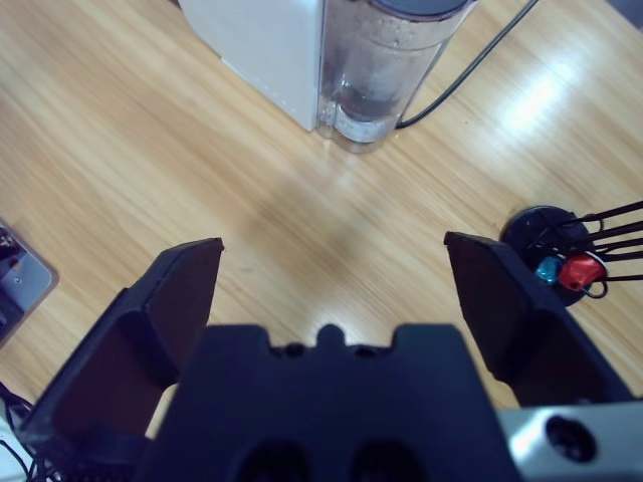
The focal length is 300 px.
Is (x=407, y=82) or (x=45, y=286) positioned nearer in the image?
(x=407, y=82)

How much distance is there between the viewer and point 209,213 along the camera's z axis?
0.304 meters

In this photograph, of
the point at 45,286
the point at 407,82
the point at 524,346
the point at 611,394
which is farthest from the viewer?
the point at 45,286

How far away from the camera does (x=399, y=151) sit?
1.082 feet

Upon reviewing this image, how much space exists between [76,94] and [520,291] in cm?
42.9

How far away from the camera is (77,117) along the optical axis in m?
0.304

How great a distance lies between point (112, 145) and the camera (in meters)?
0.303

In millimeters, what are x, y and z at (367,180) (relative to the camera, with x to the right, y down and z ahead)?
(40, -81, 323)

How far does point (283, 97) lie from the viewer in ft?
0.969

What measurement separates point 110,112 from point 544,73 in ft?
1.631

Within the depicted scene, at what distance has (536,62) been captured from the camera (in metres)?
0.357

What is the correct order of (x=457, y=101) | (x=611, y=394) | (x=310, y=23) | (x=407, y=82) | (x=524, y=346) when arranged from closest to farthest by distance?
(x=611, y=394) → (x=524, y=346) → (x=310, y=23) → (x=407, y=82) → (x=457, y=101)

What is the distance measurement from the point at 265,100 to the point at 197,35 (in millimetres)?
107

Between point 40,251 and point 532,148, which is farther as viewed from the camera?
point 532,148

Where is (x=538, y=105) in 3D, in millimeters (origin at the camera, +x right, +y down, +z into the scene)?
(247, -178, 350)

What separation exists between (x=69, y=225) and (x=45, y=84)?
0.160 m

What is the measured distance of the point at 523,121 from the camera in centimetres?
34.6

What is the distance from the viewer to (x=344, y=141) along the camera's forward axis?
311 mm

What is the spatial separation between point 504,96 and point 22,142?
53.0 cm

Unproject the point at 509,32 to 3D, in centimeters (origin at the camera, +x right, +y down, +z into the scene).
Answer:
(22.0, -27.3, 35.9)

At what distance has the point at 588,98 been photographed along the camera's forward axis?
358 mm

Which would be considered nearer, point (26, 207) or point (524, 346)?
point (524, 346)

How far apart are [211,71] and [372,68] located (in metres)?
0.211
